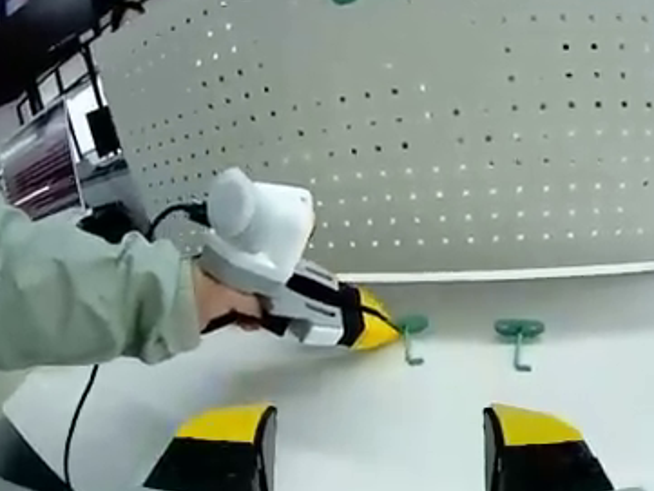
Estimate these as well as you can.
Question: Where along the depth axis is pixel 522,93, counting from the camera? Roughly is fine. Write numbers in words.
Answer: twenty-seven centimetres

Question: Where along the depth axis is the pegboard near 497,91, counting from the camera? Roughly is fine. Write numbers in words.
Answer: twenty-eight centimetres

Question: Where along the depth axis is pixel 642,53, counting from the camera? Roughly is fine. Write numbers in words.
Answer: twenty-one centimetres

